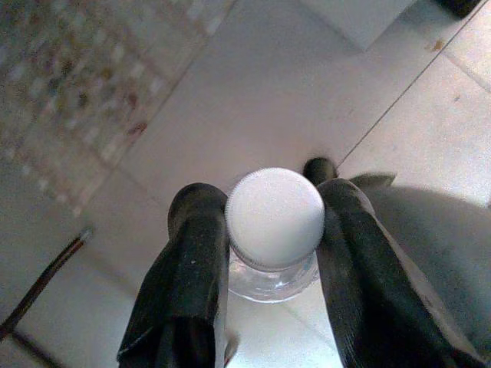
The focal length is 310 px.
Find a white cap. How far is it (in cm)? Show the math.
Pixel: (275, 207)
Edges: (264, 169), (288, 265)
Size in the image = sqrt((288 - 264)^2 + (265 - 169)^2) = 99 px
True size: about 2.8 cm
Depth = focal length * true size / size in the image = 310 * 2.8 / 99 = 8.8 cm
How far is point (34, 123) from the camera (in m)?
0.687
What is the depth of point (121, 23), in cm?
62.8
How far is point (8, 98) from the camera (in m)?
0.684
